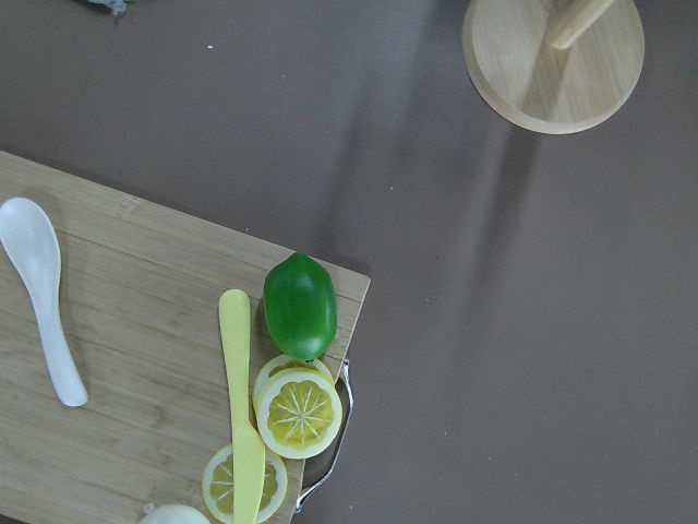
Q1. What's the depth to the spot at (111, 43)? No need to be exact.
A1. Roughly 39 cm

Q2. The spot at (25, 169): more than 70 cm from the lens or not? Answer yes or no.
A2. No

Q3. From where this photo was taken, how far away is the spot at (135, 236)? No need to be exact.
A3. Roughly 37 cm

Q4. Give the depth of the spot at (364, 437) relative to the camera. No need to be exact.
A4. Roughly 38 cm

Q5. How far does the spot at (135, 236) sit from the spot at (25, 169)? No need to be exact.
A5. Roughly 9 cm

